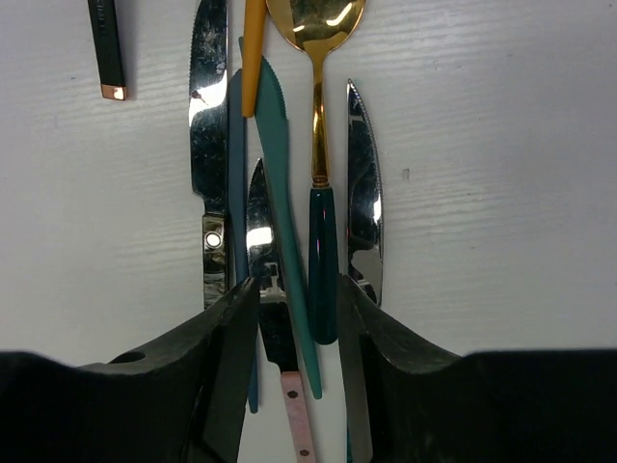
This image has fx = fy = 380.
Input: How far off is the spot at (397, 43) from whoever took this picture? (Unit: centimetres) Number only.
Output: 15.9
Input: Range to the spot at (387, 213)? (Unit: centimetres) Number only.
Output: 18.6
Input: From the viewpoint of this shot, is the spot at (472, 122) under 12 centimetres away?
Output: no
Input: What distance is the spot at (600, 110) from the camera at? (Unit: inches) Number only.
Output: 6.4
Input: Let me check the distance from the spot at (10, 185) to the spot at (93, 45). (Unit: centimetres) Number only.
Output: 8.7
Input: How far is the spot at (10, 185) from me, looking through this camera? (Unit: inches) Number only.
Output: 7.6
